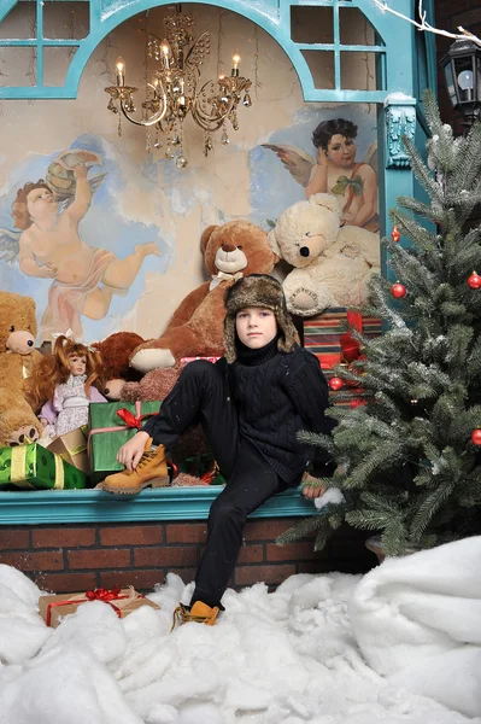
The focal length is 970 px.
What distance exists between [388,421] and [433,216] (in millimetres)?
827

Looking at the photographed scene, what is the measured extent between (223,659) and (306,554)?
3.06 ft

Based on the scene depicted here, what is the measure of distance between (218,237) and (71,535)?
104 inches

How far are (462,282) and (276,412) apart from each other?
94 cm

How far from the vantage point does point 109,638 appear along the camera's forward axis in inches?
124

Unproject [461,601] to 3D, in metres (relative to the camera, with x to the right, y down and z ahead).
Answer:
(0.71, 0.77, 3.14)

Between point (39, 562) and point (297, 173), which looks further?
point (297, 173)

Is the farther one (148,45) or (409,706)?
(148,45)

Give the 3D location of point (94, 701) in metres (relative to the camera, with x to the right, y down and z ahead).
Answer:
(-0.41, 0.96, 2.76)

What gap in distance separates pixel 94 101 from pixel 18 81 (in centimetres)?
51

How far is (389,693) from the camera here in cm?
309

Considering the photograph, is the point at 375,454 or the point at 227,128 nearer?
the point at 375,454

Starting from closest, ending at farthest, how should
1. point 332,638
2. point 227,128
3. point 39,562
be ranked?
point 332,638
point 39,562
point 227,128

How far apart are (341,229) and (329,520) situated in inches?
115

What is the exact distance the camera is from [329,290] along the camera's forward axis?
6023 mm

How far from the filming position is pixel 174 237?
255 inches

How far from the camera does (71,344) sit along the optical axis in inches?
210

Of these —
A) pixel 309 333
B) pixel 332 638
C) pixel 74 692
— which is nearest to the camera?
pixel 74 692

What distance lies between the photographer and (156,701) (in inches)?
118

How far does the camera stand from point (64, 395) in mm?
5281

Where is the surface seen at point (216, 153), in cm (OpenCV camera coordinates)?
(-16, -139, 650)

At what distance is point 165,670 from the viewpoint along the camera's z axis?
10.5 feet

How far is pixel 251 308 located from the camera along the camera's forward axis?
409 centimetres
